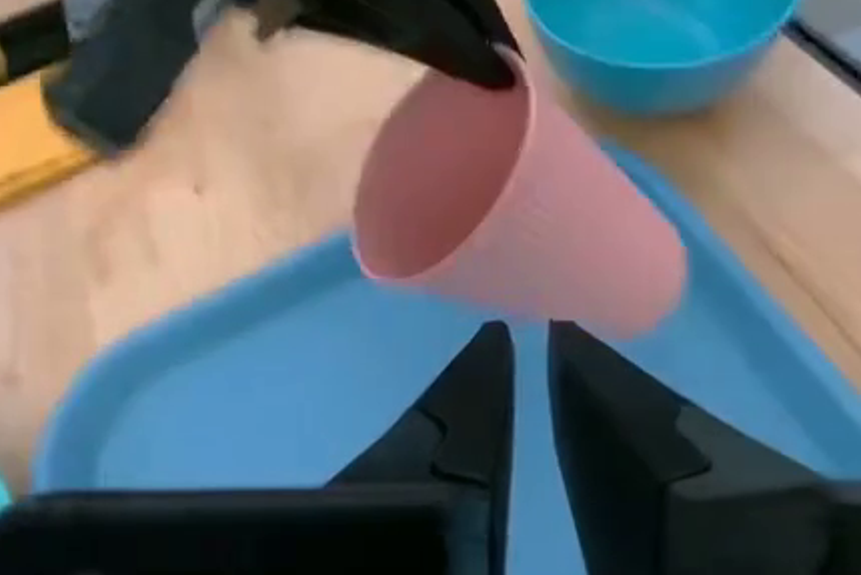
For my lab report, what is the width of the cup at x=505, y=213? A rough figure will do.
about 7 cm
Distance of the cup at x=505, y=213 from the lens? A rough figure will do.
about 18 cm
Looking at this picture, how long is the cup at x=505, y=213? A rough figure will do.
about 12 cm
